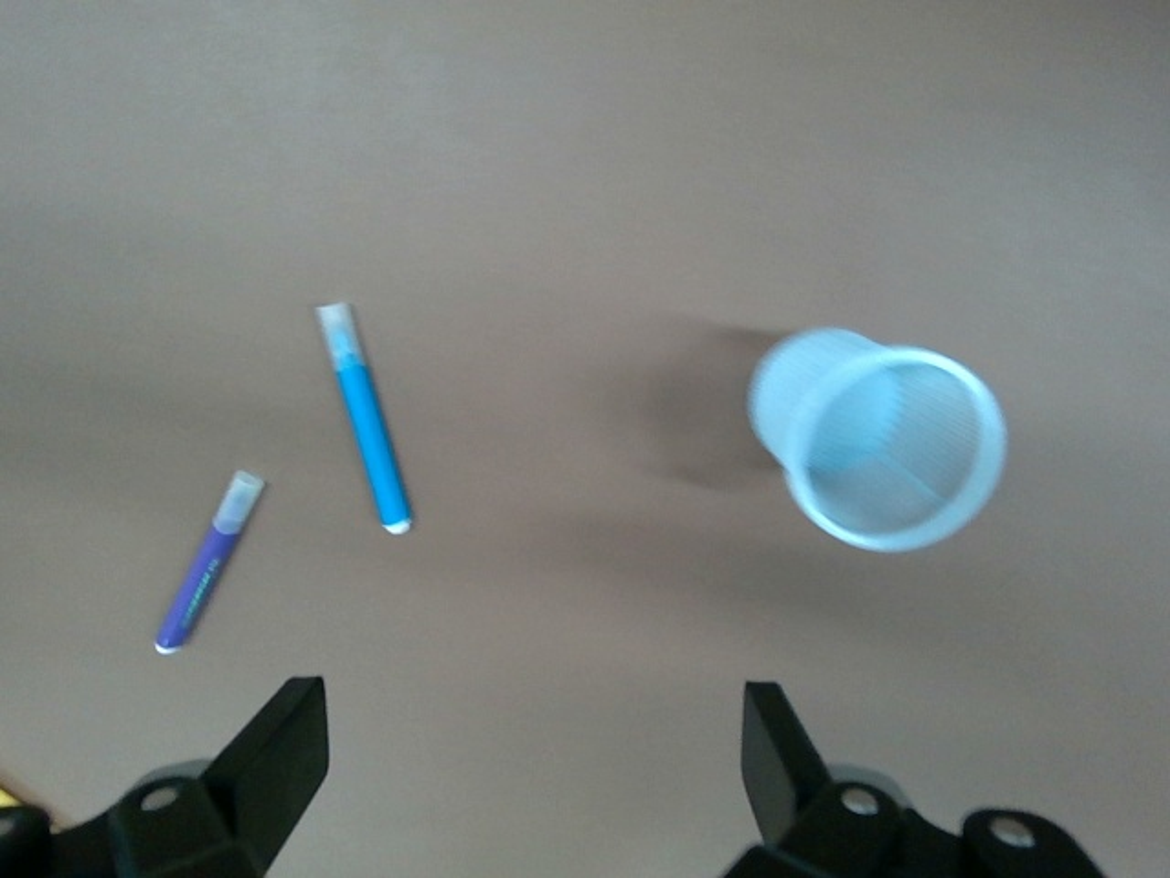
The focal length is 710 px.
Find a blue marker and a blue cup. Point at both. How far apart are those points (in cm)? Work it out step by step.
Blue marker: pixel (372, 434), depth ≈ 39.6 cm
Blue cup: pixel (887, 438), depth ≈ 39.6 cm
Gap across the image ≈ 28.9 cm
Depth gap = 39.6 - 39.6 = 0.0 cm
Distance = √(gap across the image² + depth gap²) = √(28.9² + 0.0²) = 28.9 cm
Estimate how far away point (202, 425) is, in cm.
40.4
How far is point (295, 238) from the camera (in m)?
0.37
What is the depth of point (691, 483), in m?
0.41
